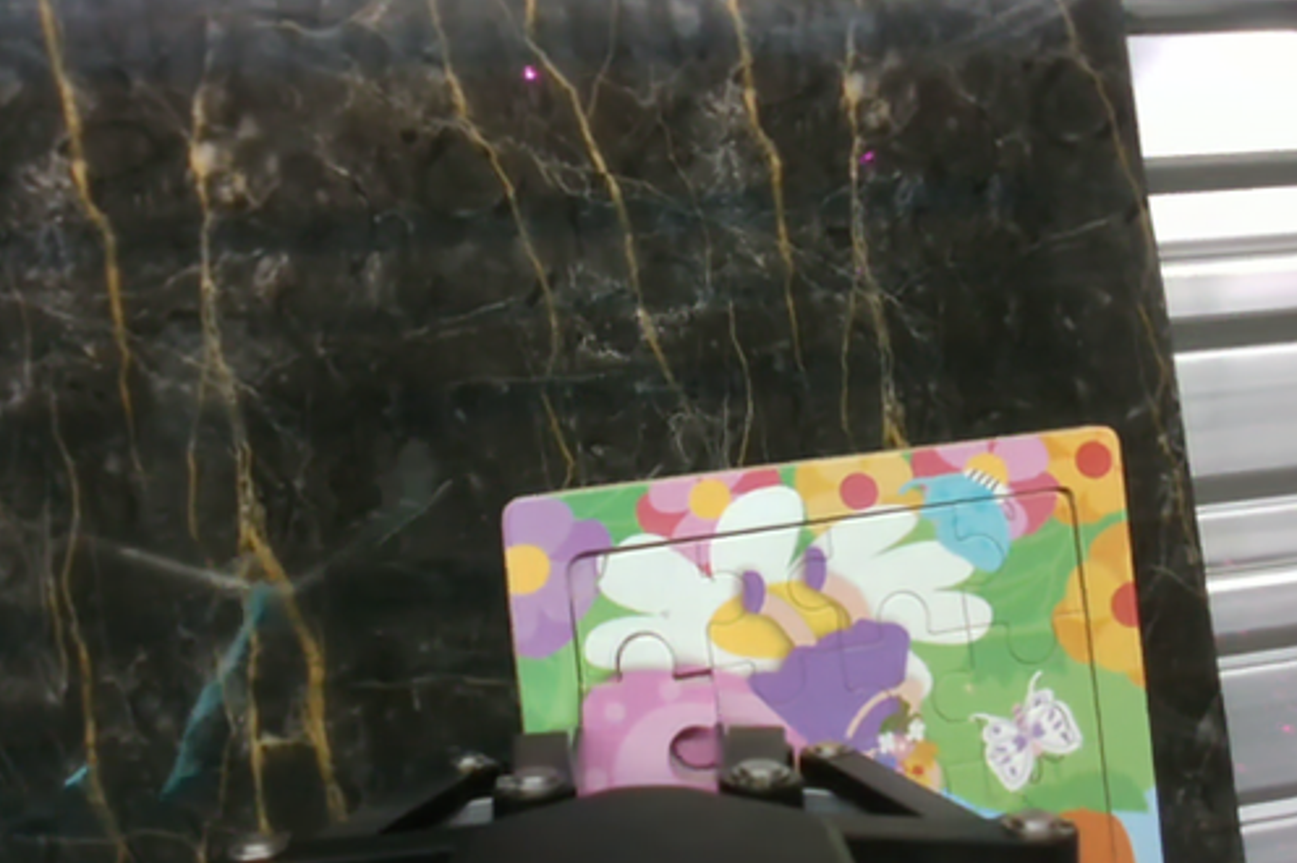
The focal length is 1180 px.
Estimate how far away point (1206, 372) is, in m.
0.30
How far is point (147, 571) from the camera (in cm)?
25.4
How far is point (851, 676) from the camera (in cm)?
27.4
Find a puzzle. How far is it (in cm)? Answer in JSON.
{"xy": [874, 600], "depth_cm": 27.5}
